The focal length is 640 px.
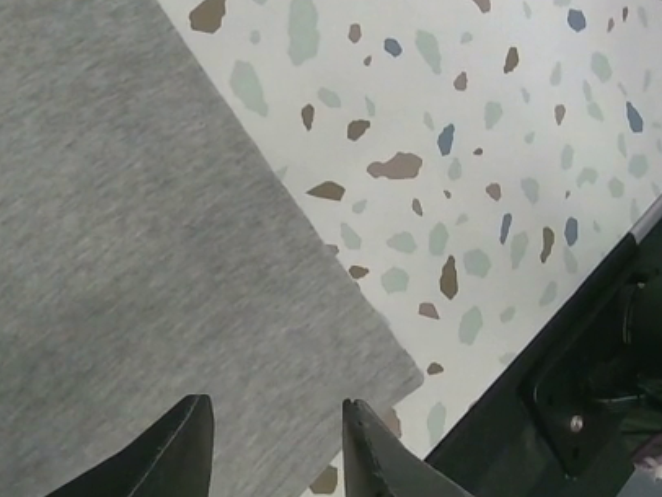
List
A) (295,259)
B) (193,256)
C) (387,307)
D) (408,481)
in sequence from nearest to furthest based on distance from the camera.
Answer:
(408,481)
(193,256)
(295,259)
(387,307)

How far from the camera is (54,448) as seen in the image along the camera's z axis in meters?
0.202

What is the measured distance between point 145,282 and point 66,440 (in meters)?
0.060

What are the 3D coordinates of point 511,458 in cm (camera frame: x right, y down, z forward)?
(9.4, 11.0, 32.7)

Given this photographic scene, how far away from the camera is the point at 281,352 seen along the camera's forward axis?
25.4cm

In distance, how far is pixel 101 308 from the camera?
8.42 inches

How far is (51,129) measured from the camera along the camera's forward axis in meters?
0.208

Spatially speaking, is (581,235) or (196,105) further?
(581,235)

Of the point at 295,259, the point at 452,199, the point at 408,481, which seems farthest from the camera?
the point at 452,199

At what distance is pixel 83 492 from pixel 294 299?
17.5cm

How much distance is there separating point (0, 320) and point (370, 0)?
0.196m

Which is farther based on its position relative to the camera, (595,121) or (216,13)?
(595,121)

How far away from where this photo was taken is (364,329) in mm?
278

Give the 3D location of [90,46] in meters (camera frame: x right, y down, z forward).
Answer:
(-0.081, -0.067, 0.216)

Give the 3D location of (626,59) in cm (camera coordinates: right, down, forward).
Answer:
(17.4, -11.0, 38.8)

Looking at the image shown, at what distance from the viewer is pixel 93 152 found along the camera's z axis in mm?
215

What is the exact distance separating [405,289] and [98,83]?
0.505ft

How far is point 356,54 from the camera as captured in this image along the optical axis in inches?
10.92

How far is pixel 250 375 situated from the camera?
246mm

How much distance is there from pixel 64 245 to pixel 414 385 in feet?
0.549

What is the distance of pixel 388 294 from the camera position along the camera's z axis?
28.6cm

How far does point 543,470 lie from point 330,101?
226 mm

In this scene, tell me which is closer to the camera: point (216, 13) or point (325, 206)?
point (216, 13)
